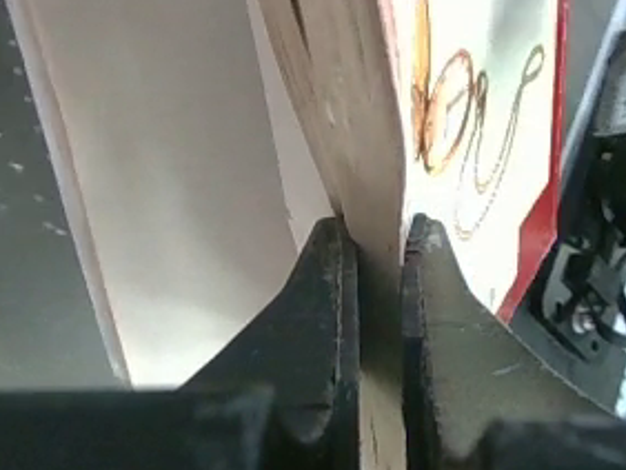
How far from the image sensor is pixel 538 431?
1.35 inches

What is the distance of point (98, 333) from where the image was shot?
0.935ft

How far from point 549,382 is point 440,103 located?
68mm

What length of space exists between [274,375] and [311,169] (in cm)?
4.7

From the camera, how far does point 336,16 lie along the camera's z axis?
107 millimetres

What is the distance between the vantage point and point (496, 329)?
9.6 cm

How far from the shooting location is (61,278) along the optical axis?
0.907ft

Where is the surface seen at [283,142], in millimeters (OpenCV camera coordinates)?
(-4, -13, 126)

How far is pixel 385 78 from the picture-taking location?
0.108 meters

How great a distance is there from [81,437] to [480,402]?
0.156ft

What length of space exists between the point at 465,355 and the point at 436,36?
5.8 centimetres

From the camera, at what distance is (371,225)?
0.121 meters

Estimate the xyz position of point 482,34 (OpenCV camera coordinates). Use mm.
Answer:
(29, -34, 144)

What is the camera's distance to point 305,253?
12.5cm

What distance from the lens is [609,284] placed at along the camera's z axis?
0.483m

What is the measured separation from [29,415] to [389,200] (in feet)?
0.280

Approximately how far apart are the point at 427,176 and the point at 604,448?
0.106m

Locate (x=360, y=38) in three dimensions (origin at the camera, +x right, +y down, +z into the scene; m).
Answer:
(0.006, -0.025, 0.107)
